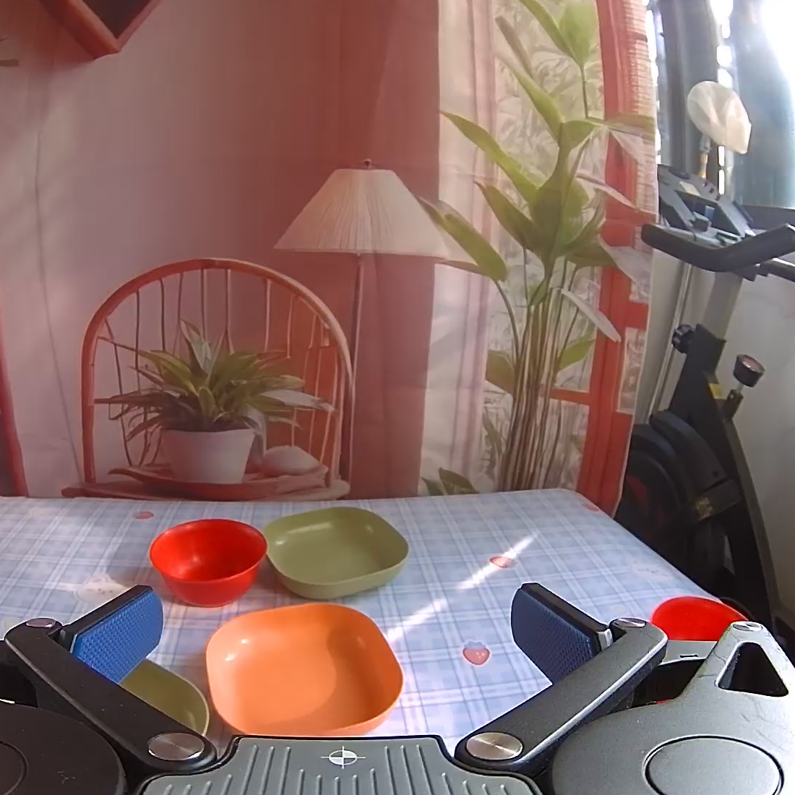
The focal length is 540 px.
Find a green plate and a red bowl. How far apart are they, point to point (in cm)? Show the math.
Green plate: pixel (327, 551), depth ≈ 60.6 cm
Red bowl: pixel (207, 561), depth ≈ 56.0 cm
Offset across the image ≈ 12.8 cm
Depth offset = 60.6 - 56.0 = 4.6 cm
Distance = sqrt(offset across the image^2 + depth offset^2) = sqrt(12.8^2 + 4.6^2) = 13.6 cm
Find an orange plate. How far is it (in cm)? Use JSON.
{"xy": [315, 669], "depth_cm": 43.9}
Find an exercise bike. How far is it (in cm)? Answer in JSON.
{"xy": [688, 499], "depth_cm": 81.9}
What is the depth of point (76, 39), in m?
0.545
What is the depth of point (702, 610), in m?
0.419
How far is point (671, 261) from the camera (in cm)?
108.6
